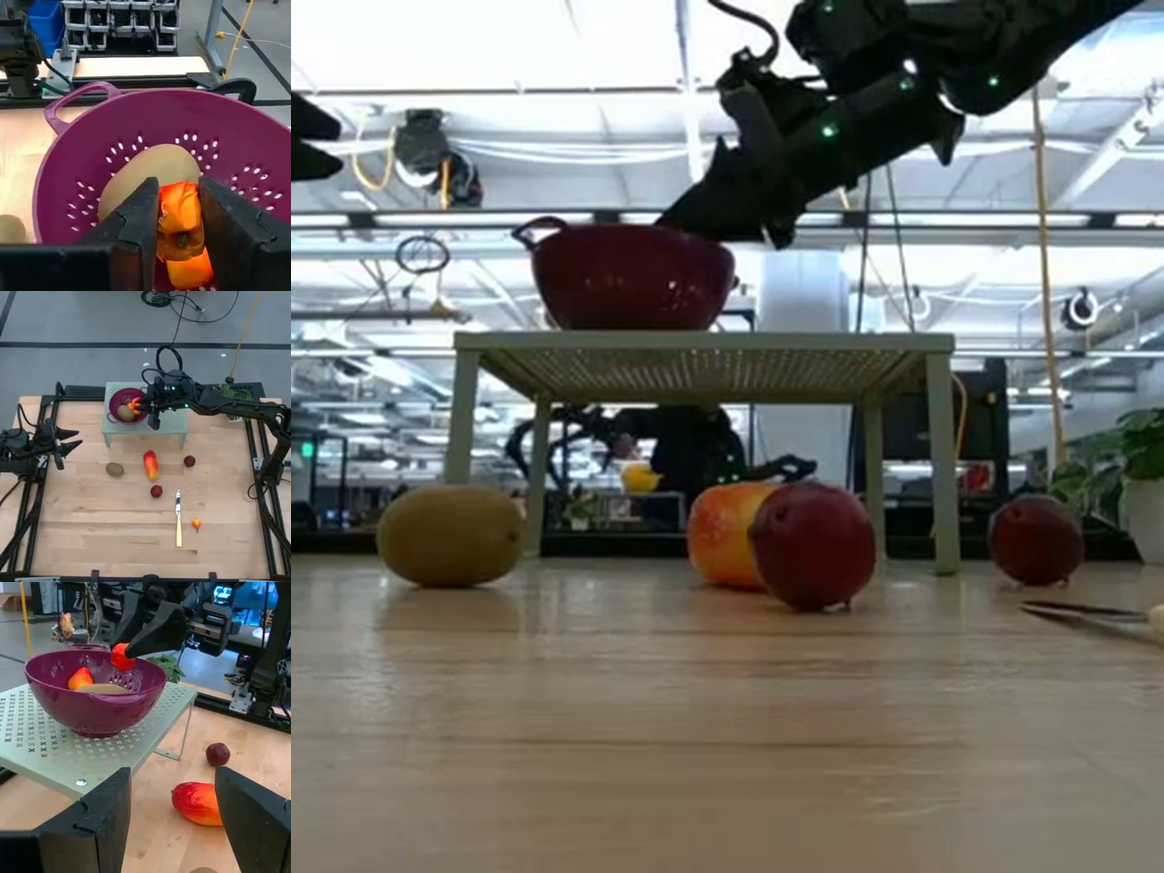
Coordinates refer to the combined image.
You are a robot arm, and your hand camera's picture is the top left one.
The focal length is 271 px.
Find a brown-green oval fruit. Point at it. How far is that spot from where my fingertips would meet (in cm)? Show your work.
Where the fingertips would meet: at (176, 186), depth ≈ 10.9 cm
Brown-green oval fruit: at (153, 170), depth ≈ 15.8 cm
Ahead = object depth - fingertip depth = 15.8 - 10.9 = 4.9 cm
Right of the fingertips ≈ -0.9 cm
Down from the fingertips ≈ -0.1 cm
Total distance = √(ahead² + right² + down²) = √(4.9² + (-0.9)² + (-0.1)²) = 5.0 cm
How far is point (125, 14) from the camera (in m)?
2.034
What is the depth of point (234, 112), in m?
0.183
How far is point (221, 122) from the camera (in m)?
0.189
